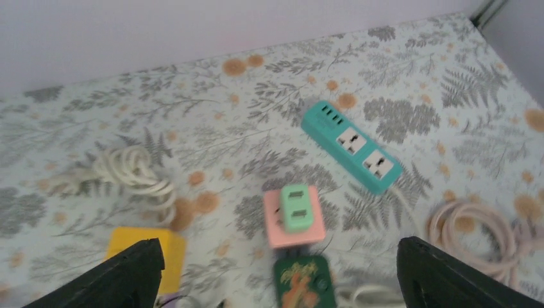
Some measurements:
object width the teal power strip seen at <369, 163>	5.5 centimeters.
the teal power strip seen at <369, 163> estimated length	15.7 centimeters.
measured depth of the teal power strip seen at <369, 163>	38.8 centimeters.
